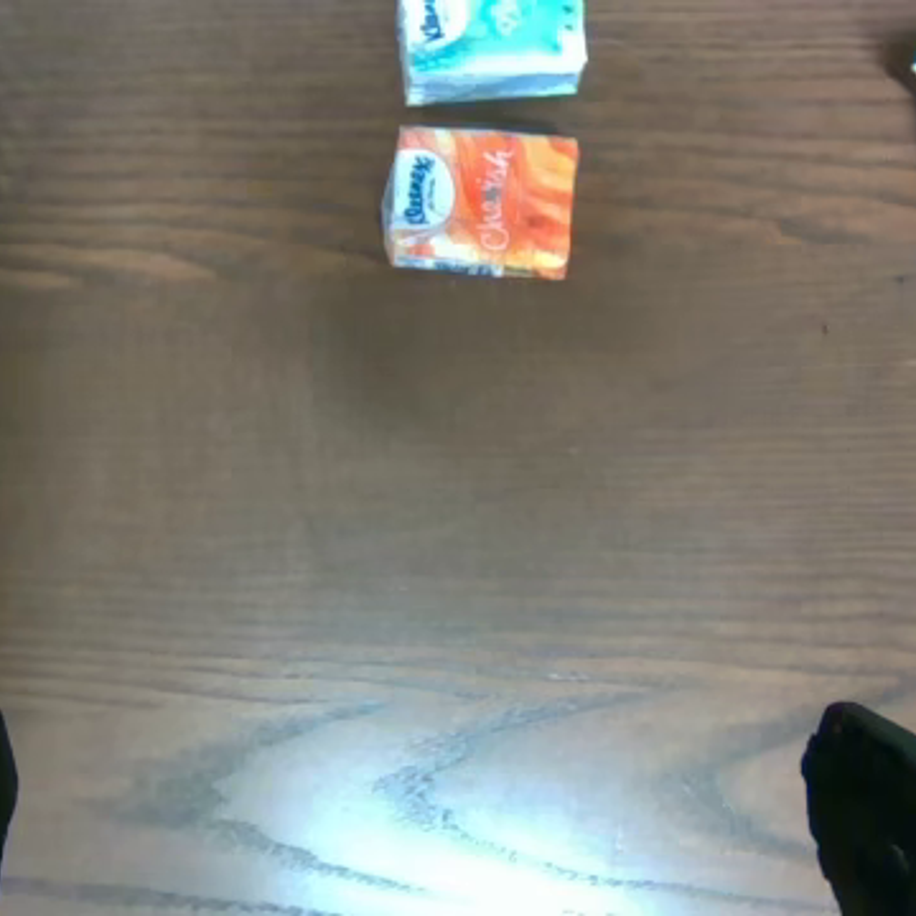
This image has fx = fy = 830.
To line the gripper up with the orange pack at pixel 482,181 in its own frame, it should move 1.3 in to the right and 1.1 in up.
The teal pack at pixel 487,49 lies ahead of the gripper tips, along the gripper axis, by 11.9 in.
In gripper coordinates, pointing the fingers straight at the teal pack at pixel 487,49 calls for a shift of 1.4 in to the right and 2.9 in up.
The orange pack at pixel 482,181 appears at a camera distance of 12.9 in.
